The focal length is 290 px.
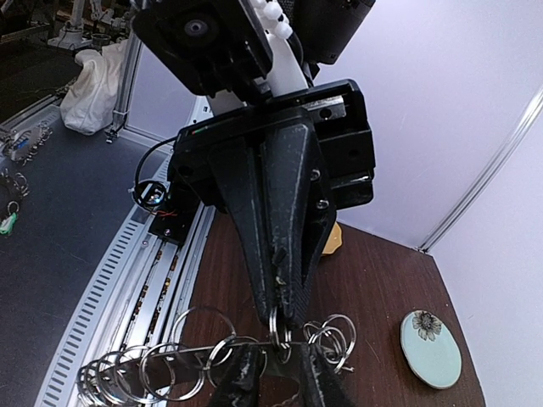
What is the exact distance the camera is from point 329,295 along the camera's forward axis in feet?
1.793

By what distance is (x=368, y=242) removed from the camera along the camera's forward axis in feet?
2.450

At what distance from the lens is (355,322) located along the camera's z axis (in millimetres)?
516

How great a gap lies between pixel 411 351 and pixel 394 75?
0.609 metres

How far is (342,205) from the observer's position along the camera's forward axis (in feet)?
0.533

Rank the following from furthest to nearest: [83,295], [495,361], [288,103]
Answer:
1. [495,361]
2. [83,295]
3. [288,103]

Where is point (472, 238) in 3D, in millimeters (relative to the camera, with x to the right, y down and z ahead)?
(589, 112, 720)

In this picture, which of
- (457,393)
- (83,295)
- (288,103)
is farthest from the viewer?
(457,393)

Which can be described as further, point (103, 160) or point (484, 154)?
point (484, 154)

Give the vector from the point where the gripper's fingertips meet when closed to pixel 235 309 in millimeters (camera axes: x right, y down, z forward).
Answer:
(-66, 120, 351)

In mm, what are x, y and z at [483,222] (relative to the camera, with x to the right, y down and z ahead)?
(615, 63, 698)

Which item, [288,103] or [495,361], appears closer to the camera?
[288,103]

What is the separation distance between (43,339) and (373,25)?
0.808m

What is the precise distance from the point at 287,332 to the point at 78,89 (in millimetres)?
714

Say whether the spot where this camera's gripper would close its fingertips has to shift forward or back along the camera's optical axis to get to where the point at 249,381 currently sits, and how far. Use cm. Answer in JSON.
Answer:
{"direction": "back", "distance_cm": 2.3}

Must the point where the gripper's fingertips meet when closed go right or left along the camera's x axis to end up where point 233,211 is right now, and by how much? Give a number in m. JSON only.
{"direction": "left", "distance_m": 0.018}

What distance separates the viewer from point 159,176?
599 mm

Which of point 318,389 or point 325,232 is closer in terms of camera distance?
point 318,389

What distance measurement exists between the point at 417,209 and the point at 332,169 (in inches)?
30.99

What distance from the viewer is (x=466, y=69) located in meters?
0.556

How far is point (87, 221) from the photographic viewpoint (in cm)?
42.9

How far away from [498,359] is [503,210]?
0.406 meters

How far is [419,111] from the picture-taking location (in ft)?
2.089

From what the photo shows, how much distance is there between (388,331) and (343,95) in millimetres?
552

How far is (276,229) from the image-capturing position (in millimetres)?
103

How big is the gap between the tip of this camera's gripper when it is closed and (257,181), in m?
0.067

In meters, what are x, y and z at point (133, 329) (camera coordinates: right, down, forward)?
(-0.198, 0.179, 0.341)
